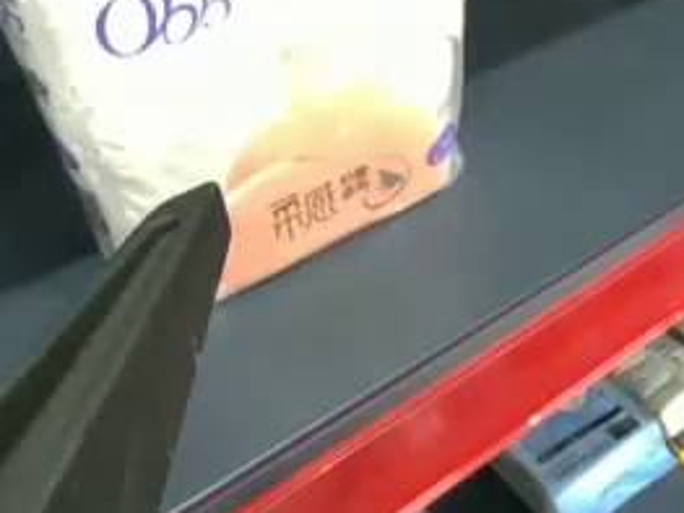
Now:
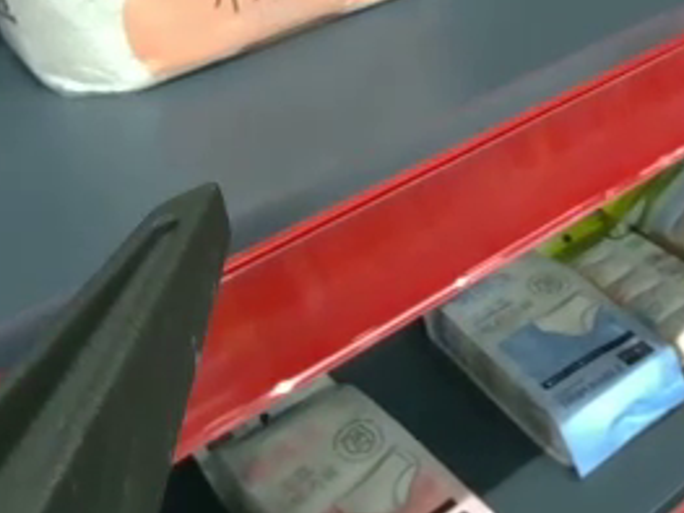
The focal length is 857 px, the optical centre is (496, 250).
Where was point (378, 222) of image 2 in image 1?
[408, 427]
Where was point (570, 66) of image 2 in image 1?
[560, 281]
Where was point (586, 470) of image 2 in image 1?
out of view
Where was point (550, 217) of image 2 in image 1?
[543, 402]
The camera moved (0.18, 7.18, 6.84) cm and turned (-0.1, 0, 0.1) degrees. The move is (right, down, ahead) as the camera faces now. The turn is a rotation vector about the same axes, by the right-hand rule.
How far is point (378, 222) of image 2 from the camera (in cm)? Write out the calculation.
Match in image 1: (408, 427)
Lens distortion: small
With the camera's turn undone = (408, 427) rotated by (0.1, 0, -0.1) degrees = (408, 426)
Parallax in y = 426 - 222 = 204 px
Pixels from centre = 426 - 250 = 176 px
Depth = (focal length * move down - pixels from centre * move ahead) / parallax = (857 * 7.18 - 176 * 6.84) / 204 = (6153.26 - 1203.84) / 204 = 4949.42 / 204 = 24.3 cm
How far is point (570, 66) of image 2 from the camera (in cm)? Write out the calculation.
Match in image 1: (560, 281)
Lens distortion: small
With the camera's turn undone = (560, 281) rotated by (0.1, 0, -0.1) degrees = (560, 279)
Parallax in y = 279 - 66 = 213 px
Pixels from centre = 279 - 250 = 29 px
Depth = (focal length * move down - pixels from centre * move ahead) / parallax = (857 * 7.18 - 29 * 6.84) / 213 = (6153.26 - 198.36) / 213 = 5954.9 / 213 = 28.0 cm
